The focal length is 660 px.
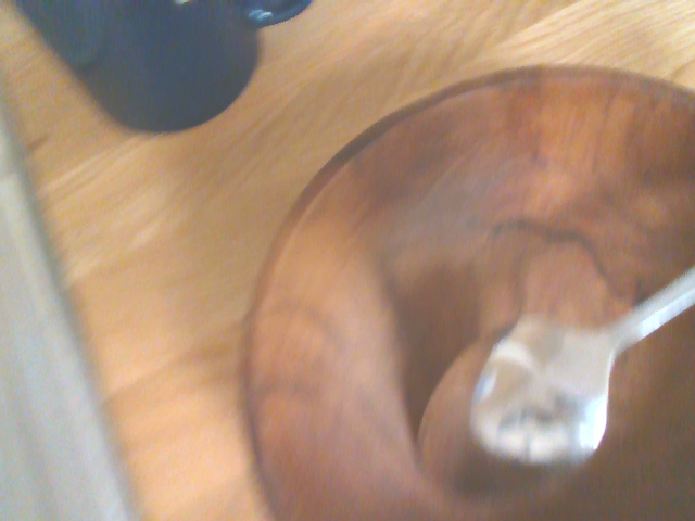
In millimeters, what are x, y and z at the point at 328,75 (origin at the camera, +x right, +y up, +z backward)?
(-9, 77, -285)

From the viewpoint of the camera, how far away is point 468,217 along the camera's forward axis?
0.814ft

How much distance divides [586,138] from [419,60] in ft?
0.27

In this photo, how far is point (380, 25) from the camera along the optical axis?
28.9 centimetres

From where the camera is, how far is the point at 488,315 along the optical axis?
241 mm

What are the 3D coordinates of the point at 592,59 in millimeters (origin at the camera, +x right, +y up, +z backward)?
(99, 79, -270)

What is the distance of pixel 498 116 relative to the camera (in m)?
0.23

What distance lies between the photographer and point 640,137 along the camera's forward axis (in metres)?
0.23

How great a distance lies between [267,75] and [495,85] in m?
0.11

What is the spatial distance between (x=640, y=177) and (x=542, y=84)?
0.05 metres

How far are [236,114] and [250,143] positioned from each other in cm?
1.6

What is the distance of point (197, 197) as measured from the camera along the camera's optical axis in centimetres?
27.4

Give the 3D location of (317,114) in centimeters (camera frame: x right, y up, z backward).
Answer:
(-1.3, 6.0, -28.0)

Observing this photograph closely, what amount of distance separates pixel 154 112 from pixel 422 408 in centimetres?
16.1

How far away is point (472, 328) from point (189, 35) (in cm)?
15.0

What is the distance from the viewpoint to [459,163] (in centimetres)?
24.1

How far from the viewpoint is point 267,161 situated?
0.906ft

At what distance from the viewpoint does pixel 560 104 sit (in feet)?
0.75
